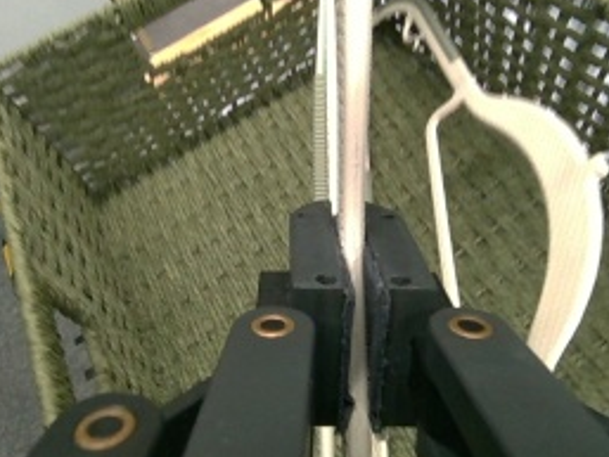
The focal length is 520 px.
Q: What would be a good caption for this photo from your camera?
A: A black gripper closes around a pale, narrow object inside a green woven basket.
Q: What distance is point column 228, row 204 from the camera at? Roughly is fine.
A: 333 millimetres
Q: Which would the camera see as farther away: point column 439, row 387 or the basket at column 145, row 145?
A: the basket at column 145, row 145
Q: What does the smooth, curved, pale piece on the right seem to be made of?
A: Pale plastic, by the look of it
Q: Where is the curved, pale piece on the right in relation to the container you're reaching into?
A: The curved, pale piece is in the green woven basket.
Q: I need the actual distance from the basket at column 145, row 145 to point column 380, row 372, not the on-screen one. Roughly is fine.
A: 302 millimetres
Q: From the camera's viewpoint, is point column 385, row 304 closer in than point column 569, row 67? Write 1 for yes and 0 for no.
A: 1
